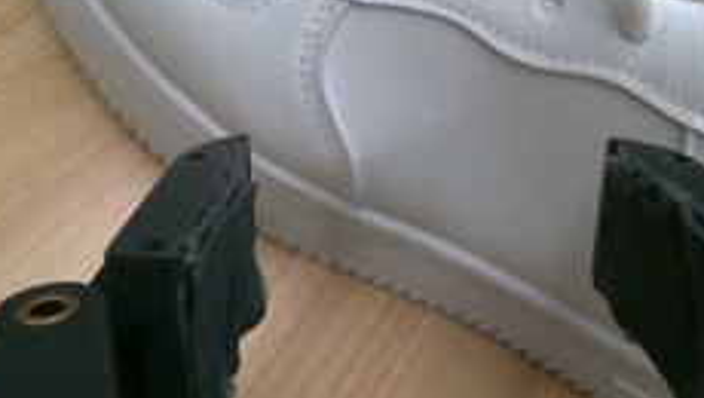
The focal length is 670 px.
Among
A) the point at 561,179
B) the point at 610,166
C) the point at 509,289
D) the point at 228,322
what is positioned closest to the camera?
the point at 228,322

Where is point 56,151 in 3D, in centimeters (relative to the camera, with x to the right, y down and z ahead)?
(-7.6, -1.2, 17.3)

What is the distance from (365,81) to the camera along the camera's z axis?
13.8 centimetres

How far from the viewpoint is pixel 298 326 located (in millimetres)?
169

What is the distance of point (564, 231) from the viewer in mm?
134

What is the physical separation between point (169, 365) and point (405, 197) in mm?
80

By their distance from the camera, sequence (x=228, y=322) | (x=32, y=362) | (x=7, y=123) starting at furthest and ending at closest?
1. (x=7, y=123)
2. (x=228, y=322)
3. (x=32, y=362)

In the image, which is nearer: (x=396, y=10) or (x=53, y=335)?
(x=53, y=335)

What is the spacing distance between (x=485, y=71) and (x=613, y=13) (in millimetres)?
25

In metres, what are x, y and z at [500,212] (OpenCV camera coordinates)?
(0.031, 0.003, 0.139)

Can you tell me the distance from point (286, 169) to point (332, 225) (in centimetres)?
1.8

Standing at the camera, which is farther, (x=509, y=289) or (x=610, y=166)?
(x=509, y=289)

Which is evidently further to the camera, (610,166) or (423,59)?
(423,59)

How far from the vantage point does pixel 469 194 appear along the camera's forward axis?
0.140m

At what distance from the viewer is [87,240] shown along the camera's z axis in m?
0.165

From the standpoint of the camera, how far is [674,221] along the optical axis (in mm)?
82

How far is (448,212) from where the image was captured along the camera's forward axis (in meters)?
0.144

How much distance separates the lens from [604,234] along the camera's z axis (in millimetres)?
99

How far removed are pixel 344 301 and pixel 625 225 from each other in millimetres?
94

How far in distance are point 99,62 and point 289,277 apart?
0.239ft

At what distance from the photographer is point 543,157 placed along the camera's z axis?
0.129 meters

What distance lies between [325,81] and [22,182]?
0.085 m

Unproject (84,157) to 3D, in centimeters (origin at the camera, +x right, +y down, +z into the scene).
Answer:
(-7.0, -1.1, 17.4)
